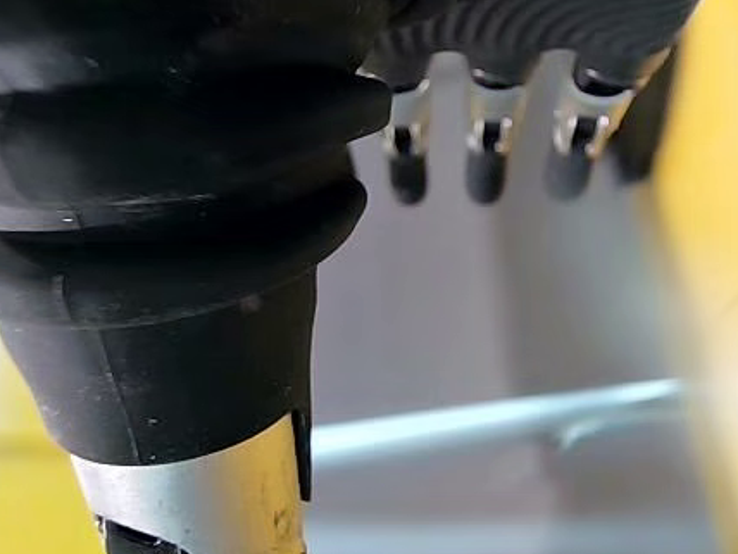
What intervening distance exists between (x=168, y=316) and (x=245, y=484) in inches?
1.39

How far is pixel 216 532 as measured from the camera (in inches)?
3.45

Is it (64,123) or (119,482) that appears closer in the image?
(64,123)

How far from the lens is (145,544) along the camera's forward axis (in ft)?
0.283

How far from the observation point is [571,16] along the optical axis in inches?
3.69

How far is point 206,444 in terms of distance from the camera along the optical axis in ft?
0.258

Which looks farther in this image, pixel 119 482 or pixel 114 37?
pixel 119 482

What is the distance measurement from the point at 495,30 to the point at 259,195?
0.064 m

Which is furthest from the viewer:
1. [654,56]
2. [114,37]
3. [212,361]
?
[654,56]

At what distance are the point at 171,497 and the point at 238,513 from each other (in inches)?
0.44

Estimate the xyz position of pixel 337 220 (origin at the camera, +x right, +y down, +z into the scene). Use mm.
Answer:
(-4, -8, 70)

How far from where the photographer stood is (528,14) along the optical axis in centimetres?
9.3

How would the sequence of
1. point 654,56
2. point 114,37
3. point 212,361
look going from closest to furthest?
1. point 114,37
2. point 212,361
3. point 654,56

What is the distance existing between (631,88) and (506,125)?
4.6cm

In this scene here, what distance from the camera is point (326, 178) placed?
0.232 feet

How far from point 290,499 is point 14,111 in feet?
0.234

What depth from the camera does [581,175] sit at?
0.600ft

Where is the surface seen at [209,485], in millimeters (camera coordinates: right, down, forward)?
(-23, 31, 83)

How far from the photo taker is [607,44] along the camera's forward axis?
4.12 inches

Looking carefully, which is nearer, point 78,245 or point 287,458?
point 78,245

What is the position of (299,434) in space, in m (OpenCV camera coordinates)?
(-0.011, 0.025, 0.088)

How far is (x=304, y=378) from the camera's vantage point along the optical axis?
84mm

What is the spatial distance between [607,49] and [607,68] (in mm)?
11
